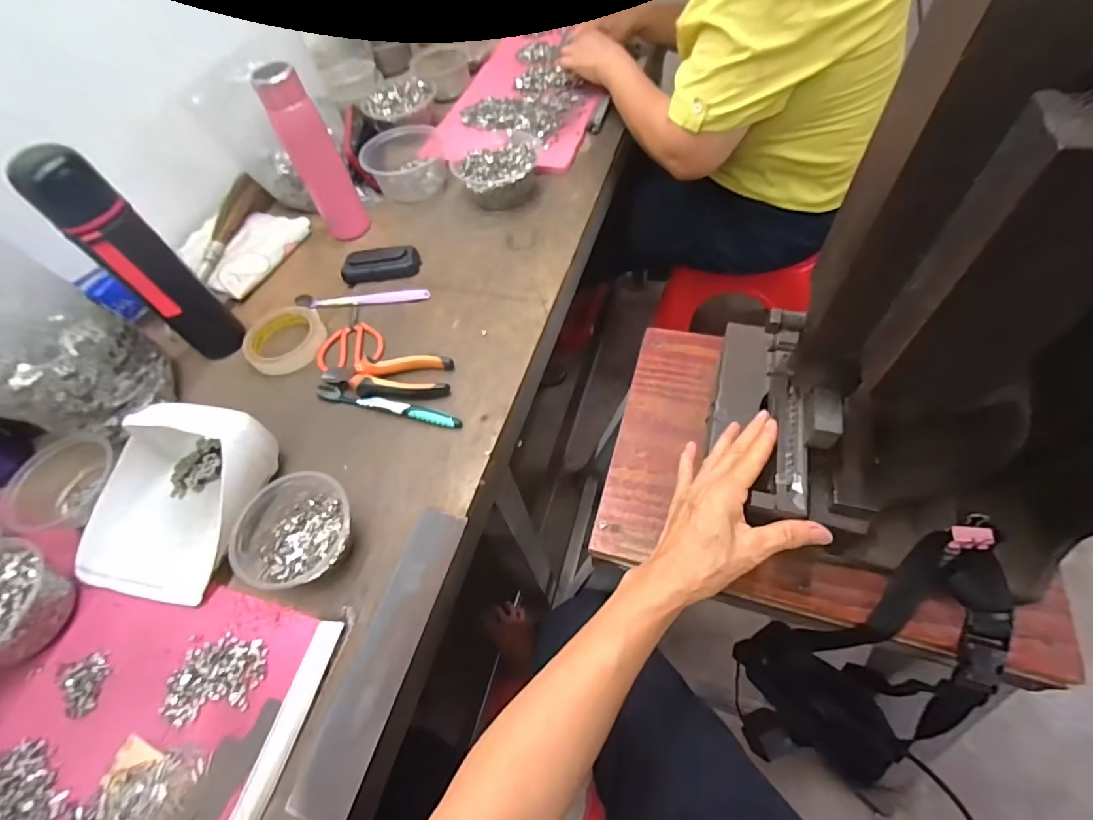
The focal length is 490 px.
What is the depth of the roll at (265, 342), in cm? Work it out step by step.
Opposite edges: (243, 340), (324, 340)
Real span parallel to the image plane ≈ 10.4 cm
Span in pixels = 324 - 243 = 81 px
Distance from the camera = focal length * real span / span in pixels = 490 * 10.4 / 81 = 62.9 cm
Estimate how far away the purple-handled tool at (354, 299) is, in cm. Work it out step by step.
Opposite edges: (295, 302), (431, 295)
Real span parallel to the image plane ≈ 18.4 cm
Span in pixels = sqrt((431 - 295)^2 + (302 - 295)^2) = 136 px
Distance from the camera = focal length * real span / span in pixels = 490 * 18.4 / 136 = 66.3 cm
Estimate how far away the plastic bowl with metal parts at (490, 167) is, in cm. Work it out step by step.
Opposite edges: (459, 181), (540, 143)
Real span parallel to the image plane ≈ 13.6 cm
Span in pixels = sqrt((540 - 459)^2 + (181 - 143)^2) = 89 px
Distance from the camera = focal length * real span / span in pixels = 490 * 13.6 / 89 = 74.9 cm
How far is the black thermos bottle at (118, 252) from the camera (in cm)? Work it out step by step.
Opposite edges: (21, 150), (238, 350)
Real span parallel to the image plane ≈ 33.1 cm
Span in pixels = sqrt((238 - 21)^2 + (350 - 150)^2) = 295 px
Distance from the camera = focal length * real span / span in pixels = 490 * 33.1 / 295 = 55.0 cm
